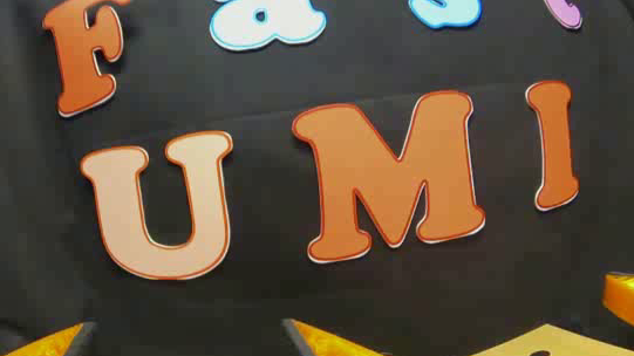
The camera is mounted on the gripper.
range to the spot at (x=182, y=240): 592 mm
measured distance the spot at (x=198, y=121) to the spot at (x=66, y=21): 422 mm
depth of the spot at (x=66, y=21): 604 mm
depth of the spot at (x=260, y=204): 601 mm
the spot at (x=49, y=46) distance to camera: 615 mm
measured depth of the spot at (x=198, y=121): 602 mm
